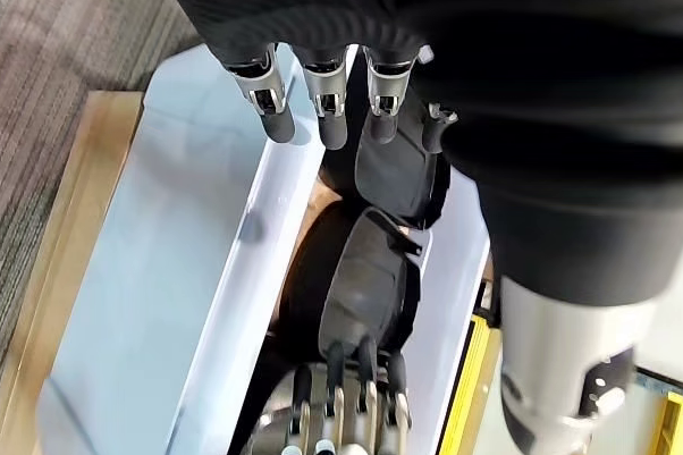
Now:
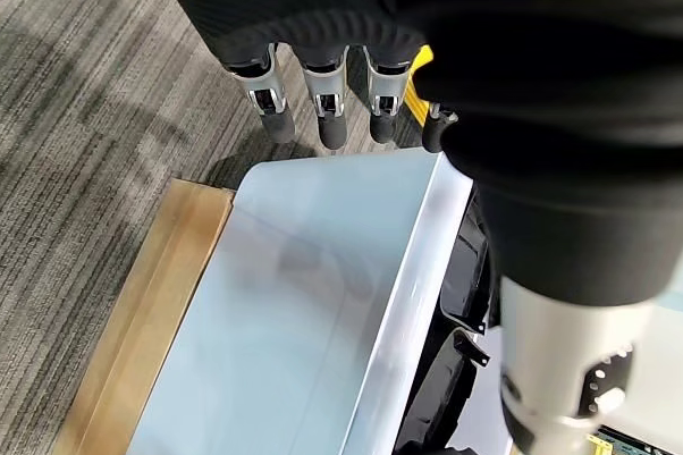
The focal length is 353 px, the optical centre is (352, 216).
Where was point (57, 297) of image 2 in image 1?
out of view
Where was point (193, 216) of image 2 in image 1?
[107, 123]
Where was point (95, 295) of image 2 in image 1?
[20, 221]
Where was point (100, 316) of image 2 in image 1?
[29, 243]
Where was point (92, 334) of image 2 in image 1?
[23, 262]
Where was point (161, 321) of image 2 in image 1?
[81, 239]
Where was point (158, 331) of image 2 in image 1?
[78, 249]
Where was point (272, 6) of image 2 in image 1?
on the gripper
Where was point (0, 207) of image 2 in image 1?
out of view
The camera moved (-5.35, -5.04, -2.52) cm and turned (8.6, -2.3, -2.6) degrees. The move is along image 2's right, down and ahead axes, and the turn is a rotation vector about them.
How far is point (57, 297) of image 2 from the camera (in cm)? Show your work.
In image 1: out of view, so can't triangulate
Depth by eye ~ 44.7 cm
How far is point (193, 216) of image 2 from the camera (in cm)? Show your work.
In image 1: (107, 123)
Lens distortion: small
Without the rotation = (107, 123) rotated by (-8.6, 2.3, 2.6) degrees = (137, 170)
Shift in x = 137 - 193 = -56 px
Pixels from centre = 137 - 352 = -215 px
Depth = (focal length * move right - pixels from centre * move ahead) / shift = (353 * (-5.35) - (-215) * (-2.52)) / (-56) = (-1888.55 - 541.8) / (-56) = -2430.35 / (-56) = 43.4 cm
